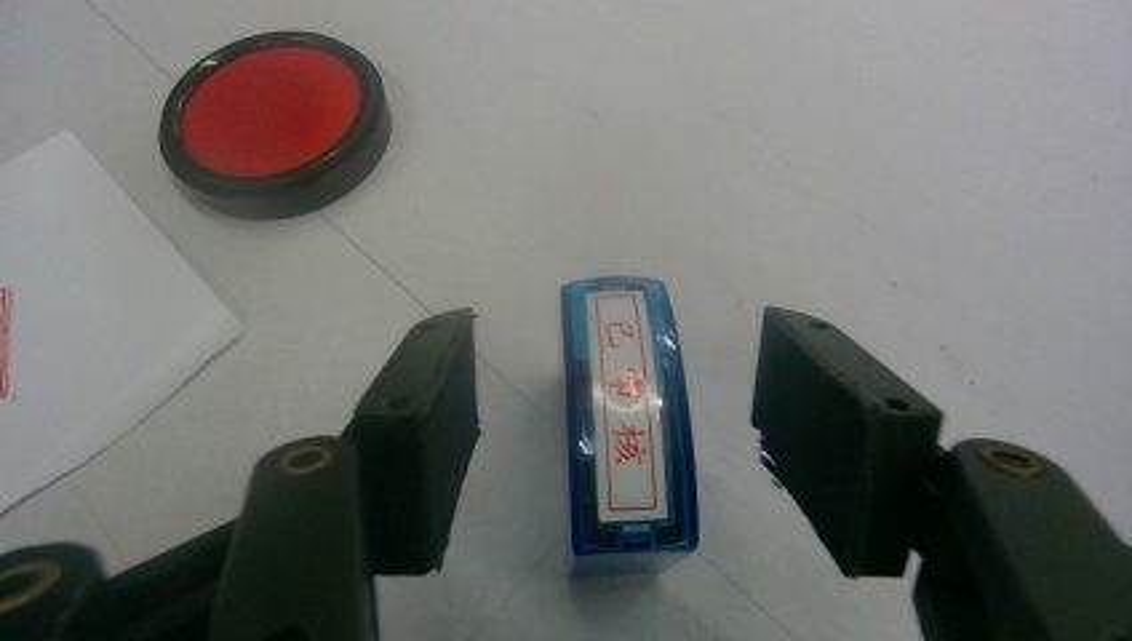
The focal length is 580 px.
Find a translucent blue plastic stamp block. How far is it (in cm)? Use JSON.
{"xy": [634, 519], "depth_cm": 8.7}
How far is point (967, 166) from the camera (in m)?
0.18
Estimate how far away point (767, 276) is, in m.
0.17
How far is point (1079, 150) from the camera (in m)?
0.18
